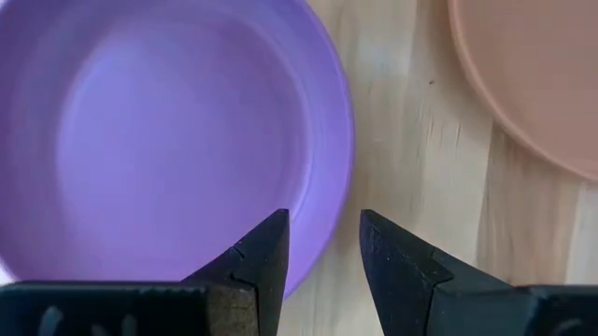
Does reaching the purple plate seen at (177,118) mean moving the hand left or right?
Left

Please tell me how far I should go up or down in the gripper frame to center on the purple plate seen at (177,118).
2.7 centimetres up

How far away does the purple plate seen at (177,118) sit from the point where this was shot?
16.2 centimetres

